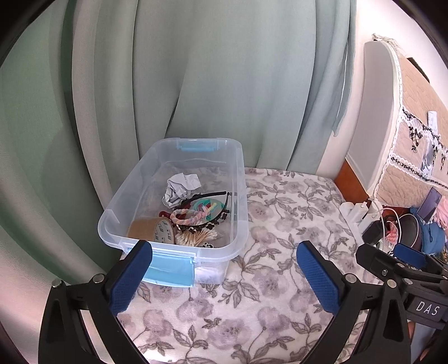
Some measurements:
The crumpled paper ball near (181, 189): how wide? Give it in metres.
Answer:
About 0.064 m.
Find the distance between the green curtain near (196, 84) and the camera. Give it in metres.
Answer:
About 0.356 m.
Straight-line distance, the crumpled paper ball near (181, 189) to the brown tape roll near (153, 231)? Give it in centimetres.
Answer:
About 15.7 cm.
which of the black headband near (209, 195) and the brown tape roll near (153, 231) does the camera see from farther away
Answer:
The black headband.
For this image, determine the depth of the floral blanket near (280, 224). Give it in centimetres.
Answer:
About 40.9 cm.
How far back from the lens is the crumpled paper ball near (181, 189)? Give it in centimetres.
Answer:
About 39.4 cm.
